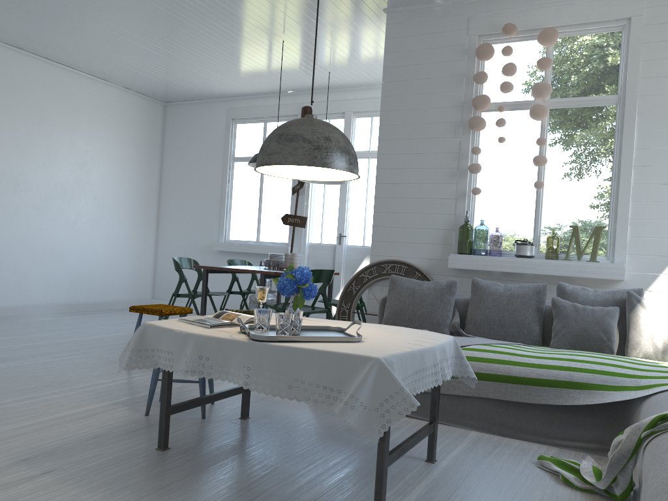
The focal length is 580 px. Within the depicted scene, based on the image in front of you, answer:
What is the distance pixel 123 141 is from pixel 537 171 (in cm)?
700

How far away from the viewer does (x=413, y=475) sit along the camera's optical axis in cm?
307

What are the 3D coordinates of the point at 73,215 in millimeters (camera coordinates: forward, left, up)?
(8852, 3988, 695)

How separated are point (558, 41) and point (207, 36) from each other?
13.2ft

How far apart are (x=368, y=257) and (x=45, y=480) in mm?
6248

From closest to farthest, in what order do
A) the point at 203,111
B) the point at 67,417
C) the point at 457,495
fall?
the point at 457,495 < the point at 67,417 < the point at 203,111

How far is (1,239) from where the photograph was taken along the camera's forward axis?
7874 millimetres

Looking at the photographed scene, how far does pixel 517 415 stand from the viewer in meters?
3.85

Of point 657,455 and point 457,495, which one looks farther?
point 457,495

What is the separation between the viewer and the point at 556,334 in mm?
4457

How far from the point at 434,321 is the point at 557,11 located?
2975 mm

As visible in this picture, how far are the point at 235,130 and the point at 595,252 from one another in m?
6.57

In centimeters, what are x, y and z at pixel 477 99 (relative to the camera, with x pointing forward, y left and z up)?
(533, -132, 149)

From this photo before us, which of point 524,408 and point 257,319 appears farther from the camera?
point 524,408

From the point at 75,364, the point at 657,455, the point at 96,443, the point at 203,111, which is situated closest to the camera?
the point at 657,455

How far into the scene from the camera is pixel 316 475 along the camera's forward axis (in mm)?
2976

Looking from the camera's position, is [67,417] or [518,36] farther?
[518,36]

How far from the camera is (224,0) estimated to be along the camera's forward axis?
593 cm

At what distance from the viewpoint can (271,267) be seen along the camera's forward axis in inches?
1413

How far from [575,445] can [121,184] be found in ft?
26.9

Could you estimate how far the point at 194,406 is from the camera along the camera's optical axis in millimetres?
3411

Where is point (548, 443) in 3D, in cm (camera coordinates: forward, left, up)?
(374, -139, -118)

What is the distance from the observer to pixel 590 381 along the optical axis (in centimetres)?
370
